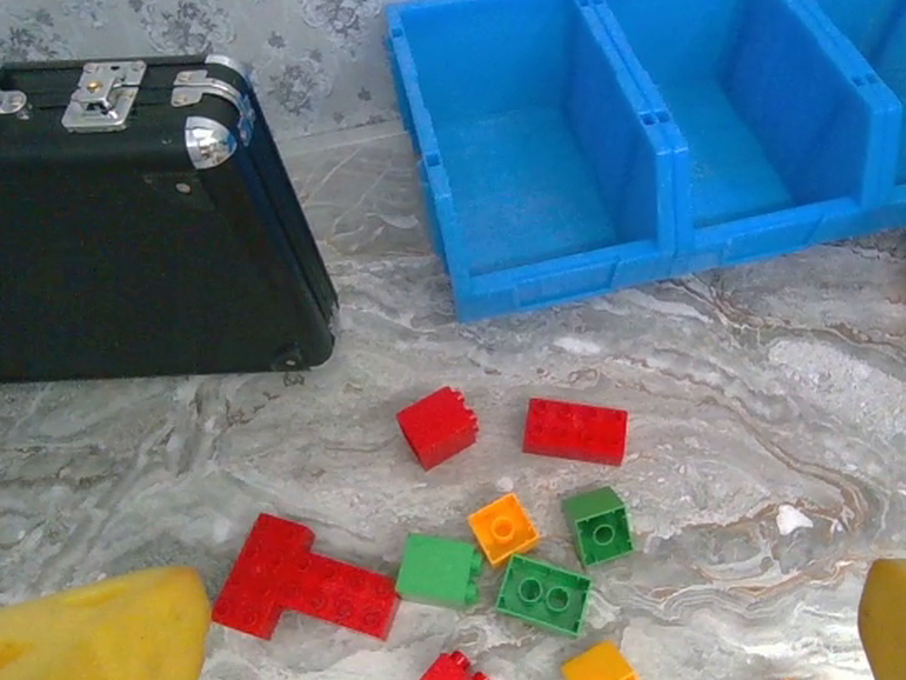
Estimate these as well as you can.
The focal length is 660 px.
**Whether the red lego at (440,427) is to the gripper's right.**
no

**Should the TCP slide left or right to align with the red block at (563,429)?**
right

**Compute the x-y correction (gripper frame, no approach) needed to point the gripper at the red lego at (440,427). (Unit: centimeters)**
left by 5.4 cm; down by 14.3 cm

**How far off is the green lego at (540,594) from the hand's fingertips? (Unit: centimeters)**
28.8 cm

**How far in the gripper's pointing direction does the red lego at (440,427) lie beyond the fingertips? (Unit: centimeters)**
27.5 cm

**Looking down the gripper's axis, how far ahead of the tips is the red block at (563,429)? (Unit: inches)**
11.2 in

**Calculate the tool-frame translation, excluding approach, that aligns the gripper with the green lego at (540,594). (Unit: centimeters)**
right by 0.7 cm; down by 20.5 cm

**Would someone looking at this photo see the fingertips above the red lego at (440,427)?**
no

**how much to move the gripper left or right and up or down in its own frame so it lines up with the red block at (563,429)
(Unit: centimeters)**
right by 2.2 cm; down by 14.9 cm

